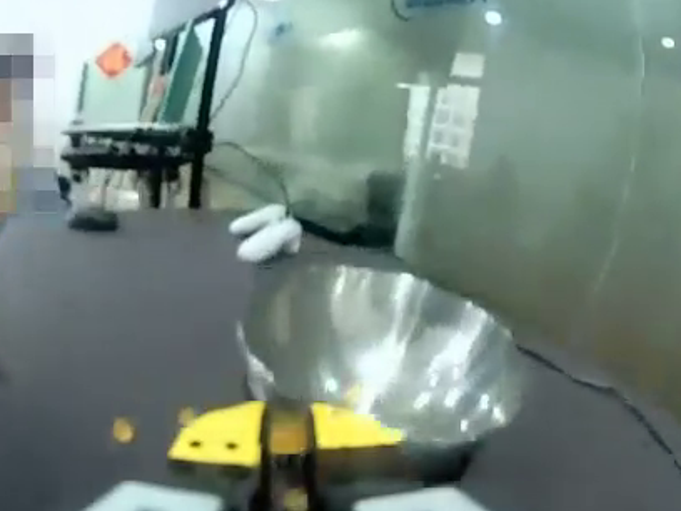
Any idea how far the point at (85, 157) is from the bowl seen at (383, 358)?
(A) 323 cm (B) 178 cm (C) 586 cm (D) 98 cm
B

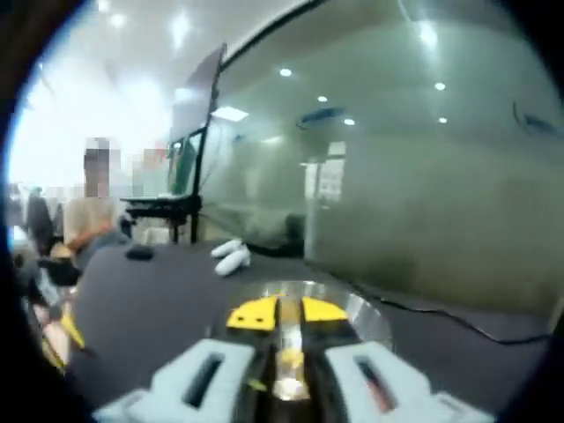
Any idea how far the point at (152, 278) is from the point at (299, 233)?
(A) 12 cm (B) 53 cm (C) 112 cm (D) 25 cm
B

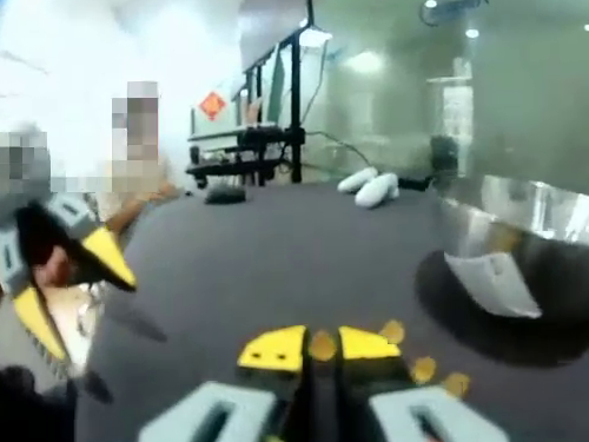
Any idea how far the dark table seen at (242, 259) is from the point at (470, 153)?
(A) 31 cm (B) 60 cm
B

